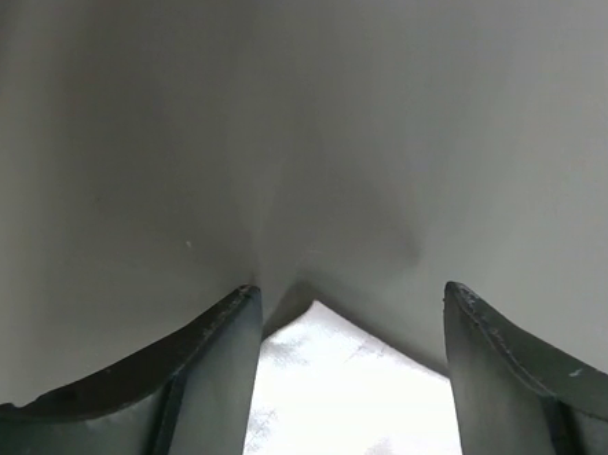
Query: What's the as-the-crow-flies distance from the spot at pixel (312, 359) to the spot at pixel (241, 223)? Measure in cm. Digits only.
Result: 4.7
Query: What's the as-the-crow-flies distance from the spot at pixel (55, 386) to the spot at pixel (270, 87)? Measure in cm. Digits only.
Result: 9.9
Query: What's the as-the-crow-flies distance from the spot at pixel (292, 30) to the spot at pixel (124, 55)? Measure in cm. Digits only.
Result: 4.0
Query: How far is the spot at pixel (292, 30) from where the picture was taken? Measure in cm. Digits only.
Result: 13.2
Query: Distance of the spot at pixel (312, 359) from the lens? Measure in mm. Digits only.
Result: 159
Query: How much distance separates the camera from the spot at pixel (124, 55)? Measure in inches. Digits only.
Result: 5.0
